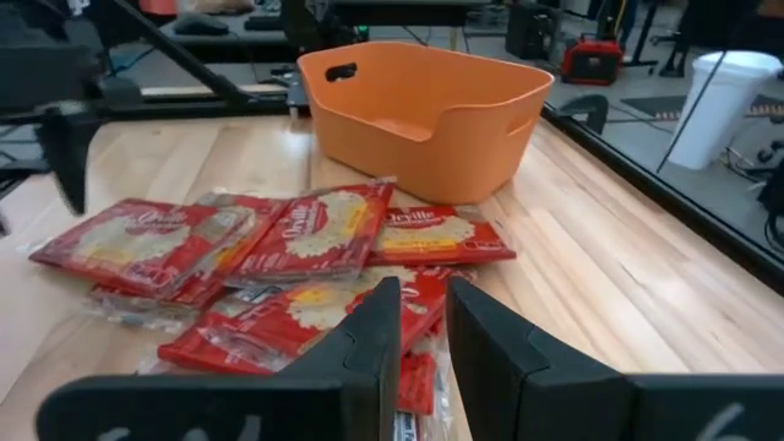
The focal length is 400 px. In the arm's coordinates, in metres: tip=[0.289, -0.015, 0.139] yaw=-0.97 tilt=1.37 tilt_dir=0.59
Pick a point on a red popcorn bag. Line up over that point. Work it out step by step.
Red popcorn bag: pixel (442, 234)
Going straight down, the gripper lands: below the picture
Offset right in the picture: about 0.040 m
Offset up in the picture: about 0.212 m
Picture right, in the arm's axes = (cos(yaw), sin(yaw)) = (cos(-0.97), sin(-0.97)) = (0.565, -0.825)
Picture up, in the arm's axes = (-sin(yaw), cos(yaw)) = (0.825, 0.565)
Move = offset right * picture right + offset up * picture up = 0.040 * (0.565, -0.825) + 0.212 * (0.825, 0.565) = (0.197, 0.087) m
Goal = tip + move = (0.289, -0.015) + (0.197, 0.087) = (0.486, 0.072) m
Distance to move = sqrt(0.197^2 + 0.087^2) = 0.215 m
Lined up already (within 0.02 m)? 0.215 >= 0.02, so no
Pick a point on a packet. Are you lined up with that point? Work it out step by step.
Packet: pixel (140, 245)
Going straight down, the gripper lands: below the picture
Offset right in the picture: about -0.222 m
Offset up in the picture: about 0.192 m
Picture right, in the arm's axes = (cos(yaw), sin(yaw)) = (cos(-0.97), sin(-0.97)) = (0.565, -0.825)
Picture up, in the arm's axes = (-sin(yaw), cos(yaw)) = (0.825, 0.565)
Move = offset right * picture right + offset up * picture up = -0.222 * (0.565, -0.825) + 0.192 * (0.825, 0.565) = (0.033, 0.292) m
Goal = tip + move = (0.289, -0.015) + (0.033, 0.292) = (0.322, 0.277) m
Distance to move = sqrt(0.033^2 + 0.292^2) = 0.294 m
Lined up (within 0.02 m)? 0.294 >= 0.02, so no
